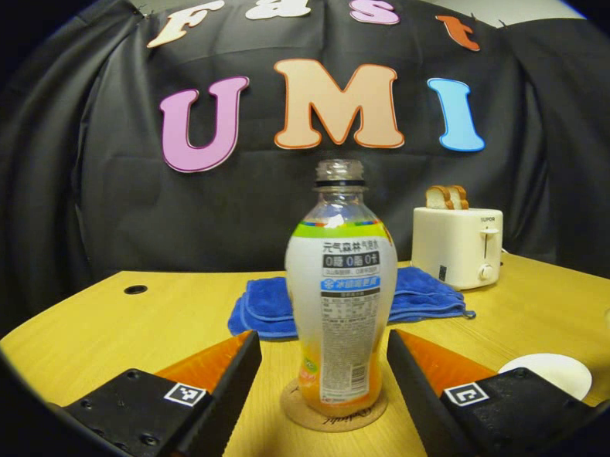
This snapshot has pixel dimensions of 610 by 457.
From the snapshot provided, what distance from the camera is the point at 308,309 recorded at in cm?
11.8

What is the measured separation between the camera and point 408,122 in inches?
24.48

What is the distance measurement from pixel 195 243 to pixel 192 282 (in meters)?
0.163

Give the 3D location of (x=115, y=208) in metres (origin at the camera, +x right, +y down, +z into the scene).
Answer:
(-0.549, -0.062, 0.559)

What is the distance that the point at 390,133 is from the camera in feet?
2.061

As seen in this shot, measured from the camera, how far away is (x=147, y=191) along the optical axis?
0.592 m

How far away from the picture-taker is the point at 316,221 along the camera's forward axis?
0.392 ft

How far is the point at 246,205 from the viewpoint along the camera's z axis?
62.9 centimetres

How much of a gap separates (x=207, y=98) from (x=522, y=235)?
1165 millimetres

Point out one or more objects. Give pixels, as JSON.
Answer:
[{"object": "uncapped water bottle", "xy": [339, 309]}, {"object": "round cork coaster", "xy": [335, 416]}, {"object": "white teacup", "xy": [547, 372]}]

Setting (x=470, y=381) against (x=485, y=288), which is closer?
(x=470, y=381)

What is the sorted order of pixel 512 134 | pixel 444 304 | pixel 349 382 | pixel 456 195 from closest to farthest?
pixel 349 382 → pixel 444 304 → pixel 456 195 → pixel 512 134

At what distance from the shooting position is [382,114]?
61.8cm

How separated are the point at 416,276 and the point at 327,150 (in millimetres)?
427

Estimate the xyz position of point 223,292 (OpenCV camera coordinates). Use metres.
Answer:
(-0.159, 0.139, 0.447)

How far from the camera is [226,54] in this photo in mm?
572

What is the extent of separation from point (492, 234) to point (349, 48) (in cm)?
74.6

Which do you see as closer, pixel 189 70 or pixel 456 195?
pixel 456 195
